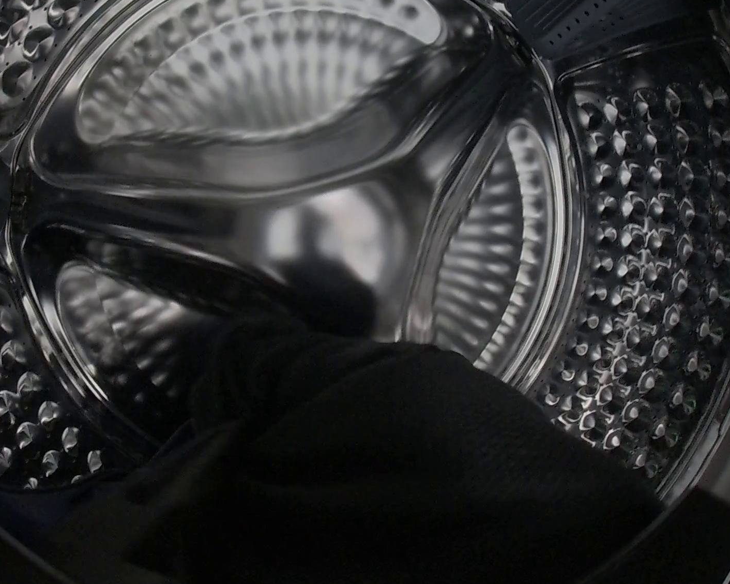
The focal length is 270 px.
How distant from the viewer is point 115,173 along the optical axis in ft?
0.37

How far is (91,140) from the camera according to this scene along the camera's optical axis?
105mm

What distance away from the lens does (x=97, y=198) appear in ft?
0.36

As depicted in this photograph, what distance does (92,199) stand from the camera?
0.11 meters

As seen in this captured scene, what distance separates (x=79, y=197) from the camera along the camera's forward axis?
0.11 metres

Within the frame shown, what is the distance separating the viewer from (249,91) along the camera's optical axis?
118 mm

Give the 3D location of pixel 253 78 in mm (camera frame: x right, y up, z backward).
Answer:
(-58, 119, -115)

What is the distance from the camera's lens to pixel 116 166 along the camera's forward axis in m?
0.11

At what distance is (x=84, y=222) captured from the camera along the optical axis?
4.29 inches

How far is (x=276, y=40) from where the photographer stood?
0.10 meters
